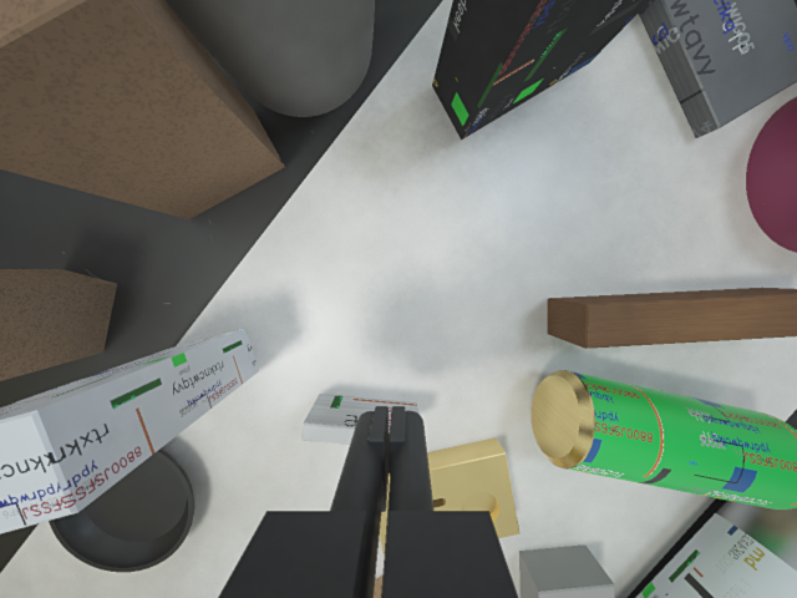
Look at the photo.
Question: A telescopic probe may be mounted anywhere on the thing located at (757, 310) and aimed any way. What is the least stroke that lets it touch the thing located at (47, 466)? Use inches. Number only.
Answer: 7

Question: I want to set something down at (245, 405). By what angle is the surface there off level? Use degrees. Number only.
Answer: 0

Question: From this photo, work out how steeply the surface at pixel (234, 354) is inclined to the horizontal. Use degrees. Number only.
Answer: 90

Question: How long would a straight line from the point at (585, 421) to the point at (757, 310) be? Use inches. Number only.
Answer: 4

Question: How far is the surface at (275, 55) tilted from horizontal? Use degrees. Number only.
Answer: 88

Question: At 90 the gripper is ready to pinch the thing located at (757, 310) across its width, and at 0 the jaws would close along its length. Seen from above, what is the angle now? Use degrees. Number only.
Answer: 1

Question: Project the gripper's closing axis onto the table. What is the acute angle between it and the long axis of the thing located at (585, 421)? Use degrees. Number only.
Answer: 14

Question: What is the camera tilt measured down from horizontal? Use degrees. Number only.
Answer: 84

